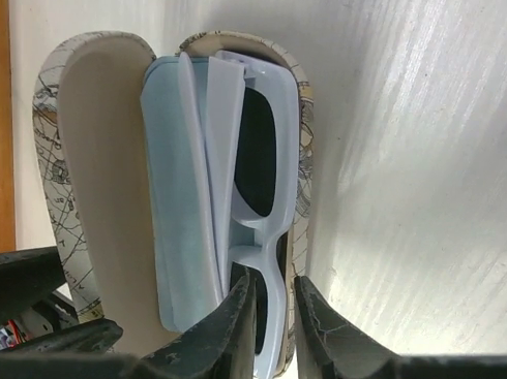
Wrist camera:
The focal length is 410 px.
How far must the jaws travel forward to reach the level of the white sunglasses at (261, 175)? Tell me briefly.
About 2.8 centimeters along the axis.
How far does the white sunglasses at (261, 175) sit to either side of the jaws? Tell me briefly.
It comes to 0.5 centimeters left.
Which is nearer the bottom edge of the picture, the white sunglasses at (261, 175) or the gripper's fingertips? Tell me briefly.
The gripper's fingertips are closer to the bottom edge than the white sunglasses at (261, 175).
